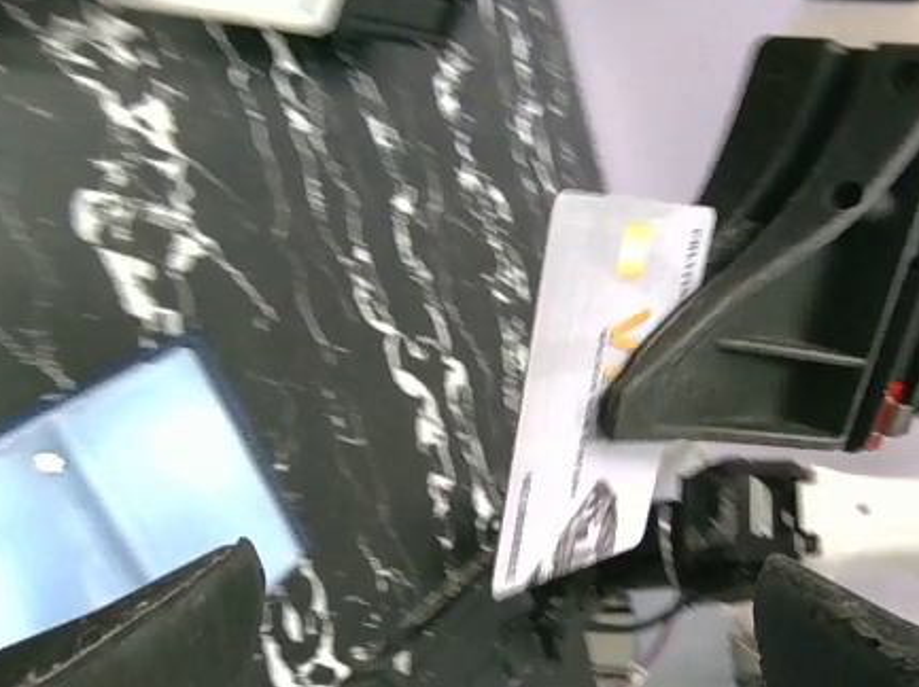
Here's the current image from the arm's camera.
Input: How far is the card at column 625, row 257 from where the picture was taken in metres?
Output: 0.168
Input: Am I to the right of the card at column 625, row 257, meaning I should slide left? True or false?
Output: False
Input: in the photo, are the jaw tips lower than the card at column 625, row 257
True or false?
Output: True
